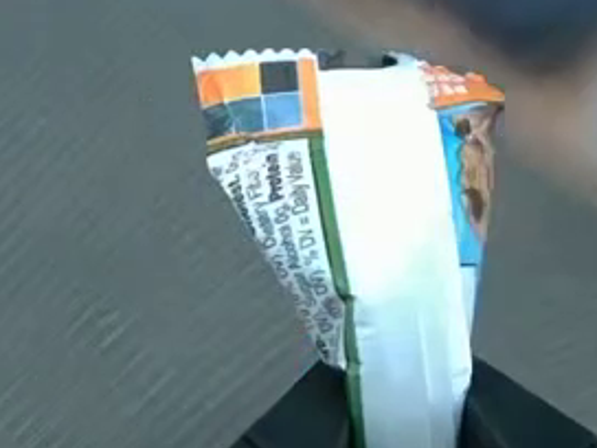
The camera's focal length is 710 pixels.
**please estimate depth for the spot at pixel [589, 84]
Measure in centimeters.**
30.1 cm

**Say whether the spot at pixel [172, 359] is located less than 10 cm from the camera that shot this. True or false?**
False

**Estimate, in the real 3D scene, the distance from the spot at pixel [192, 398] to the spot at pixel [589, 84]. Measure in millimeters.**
210 mm

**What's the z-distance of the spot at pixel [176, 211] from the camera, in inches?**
9.5 in

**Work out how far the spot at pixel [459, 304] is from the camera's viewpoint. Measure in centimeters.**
8.5 cm

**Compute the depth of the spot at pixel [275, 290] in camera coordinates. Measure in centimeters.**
23.3 cm

